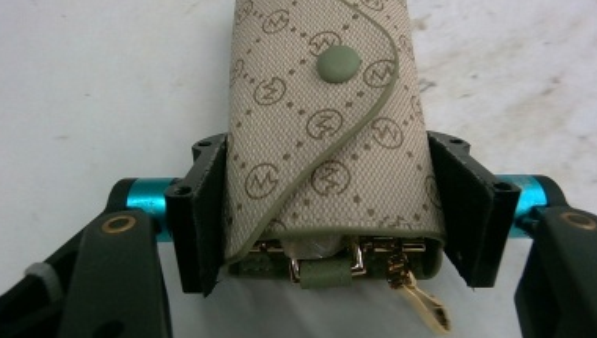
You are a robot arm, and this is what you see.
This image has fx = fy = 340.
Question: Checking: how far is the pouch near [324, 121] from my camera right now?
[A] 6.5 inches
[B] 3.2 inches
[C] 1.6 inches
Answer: B

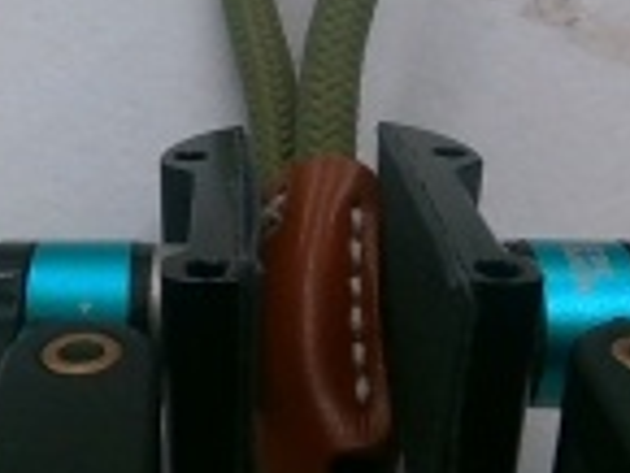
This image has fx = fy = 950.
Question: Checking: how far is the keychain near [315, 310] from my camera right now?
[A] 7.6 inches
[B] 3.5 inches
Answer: B

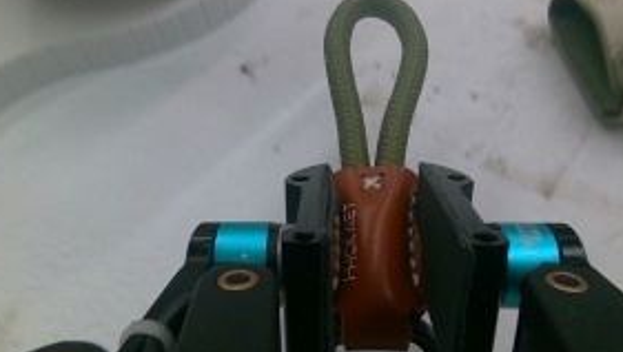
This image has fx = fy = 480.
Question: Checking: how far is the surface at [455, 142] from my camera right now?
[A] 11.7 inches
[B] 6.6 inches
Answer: B

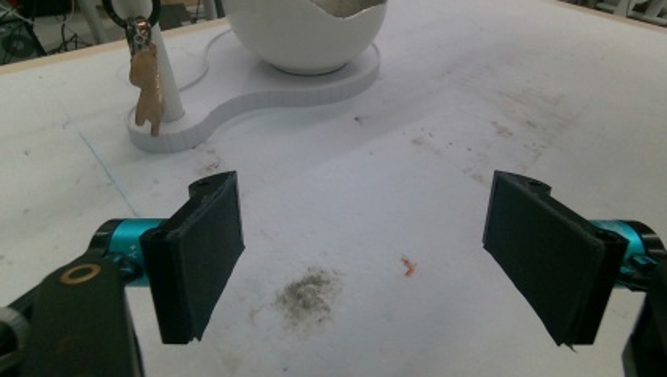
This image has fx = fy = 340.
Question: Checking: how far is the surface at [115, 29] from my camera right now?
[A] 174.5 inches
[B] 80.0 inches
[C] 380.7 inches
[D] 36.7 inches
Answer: B

